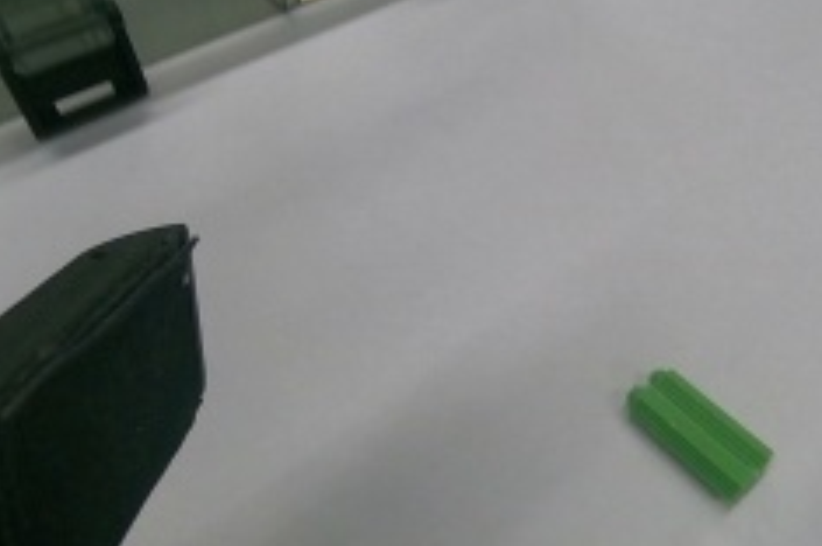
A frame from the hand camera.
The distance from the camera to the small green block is 14 cm.
